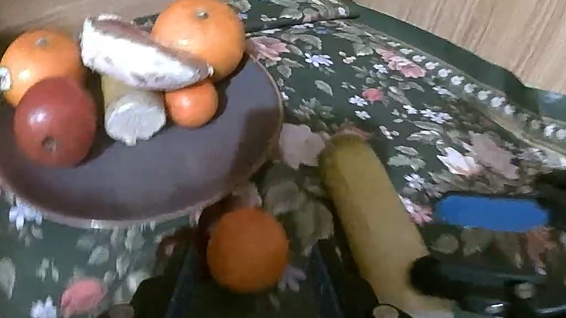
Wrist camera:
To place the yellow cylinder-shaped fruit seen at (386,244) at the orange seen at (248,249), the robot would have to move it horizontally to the left in the image.
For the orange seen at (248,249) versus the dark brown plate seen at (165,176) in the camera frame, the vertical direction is down.
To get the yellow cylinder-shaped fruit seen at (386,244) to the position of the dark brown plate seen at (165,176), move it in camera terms 106 millimetres to the left, 27 millimetres up and 50 millimetres forward.
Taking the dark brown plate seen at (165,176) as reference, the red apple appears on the left side in the photo.
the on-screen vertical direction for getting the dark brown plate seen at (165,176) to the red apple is up
